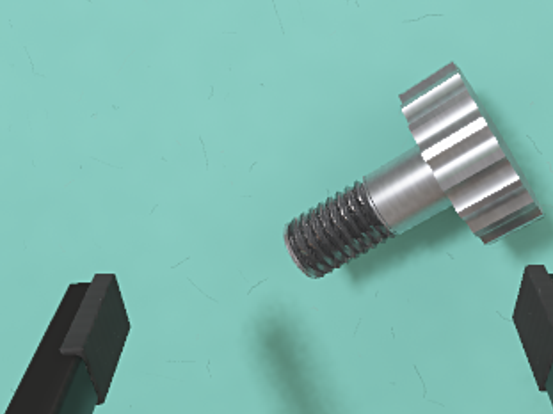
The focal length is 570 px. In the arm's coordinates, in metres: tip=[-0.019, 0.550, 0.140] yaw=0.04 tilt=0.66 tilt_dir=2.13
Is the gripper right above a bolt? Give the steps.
Bolt: at (415, 187)
Spot straight below the gripper: (376, 264)
Error right in the image ~ 0.021 m
Error up in the image ~ 0.027 m
Image right, in the arm's axes = (cos(yaw), sin(yaw)) = (cos(0.04), sin(0.04)) = (0.999, 0.040)
Image up, in the arm's axes = (-sin(yaw), cos(yaw)) = (-0.040, 0.999)
Move = error right * image right + error up * image up = 0.021 * (0.999, 0.040) + 0.027 * (-0.040, 0.999) = (0.020, 0.028) m
Goal = tip + move = (-0.019, 0.550) + (0.020, 0.028) = (0.001, 0.578) m
Length of the move = sqrt(0.020**2 + 0.028**2) = 0.034 m
Lined up (within 0.02 m)? 0.034 >= 0.02, so no
